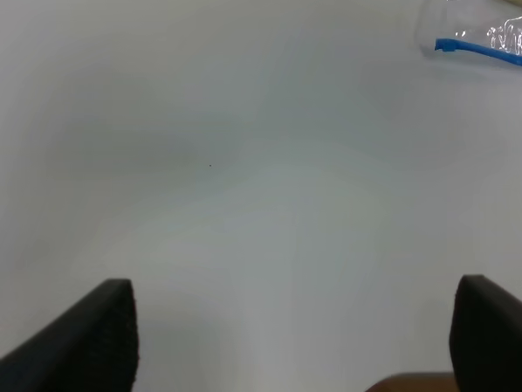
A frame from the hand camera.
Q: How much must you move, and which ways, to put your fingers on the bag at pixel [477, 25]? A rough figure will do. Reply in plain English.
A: 177 mm right, 19 mm up and 407 mm forward to reach the bag.
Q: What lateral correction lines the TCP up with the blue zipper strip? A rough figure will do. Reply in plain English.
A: I'd say 147 mm right.
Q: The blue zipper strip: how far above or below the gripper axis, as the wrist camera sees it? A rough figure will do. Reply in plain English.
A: 4 mm up in the wrist view.
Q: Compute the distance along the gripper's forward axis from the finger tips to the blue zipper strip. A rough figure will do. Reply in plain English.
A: I'd say 392 mm.
